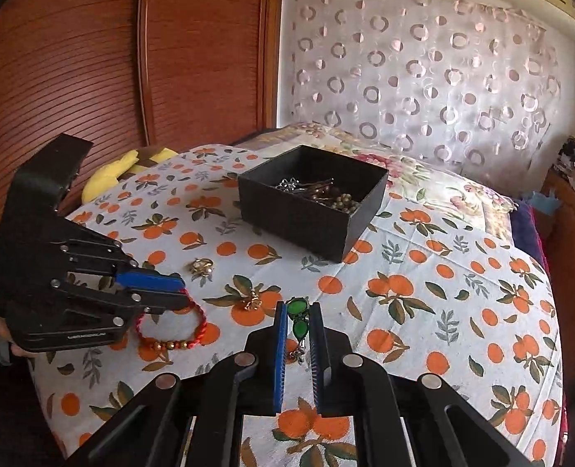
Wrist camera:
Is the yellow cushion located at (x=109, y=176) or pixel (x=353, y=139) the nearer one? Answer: The yellow cushion located at (x=109, y=176)
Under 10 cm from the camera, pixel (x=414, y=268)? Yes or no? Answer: No
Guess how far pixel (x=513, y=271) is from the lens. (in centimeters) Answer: 22.5 cm
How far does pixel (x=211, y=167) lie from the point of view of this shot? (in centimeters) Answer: 41.4 cm
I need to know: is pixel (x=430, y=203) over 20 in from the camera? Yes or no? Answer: Yes
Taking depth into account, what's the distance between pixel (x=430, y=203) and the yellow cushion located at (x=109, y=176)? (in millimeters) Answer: 1058 mm
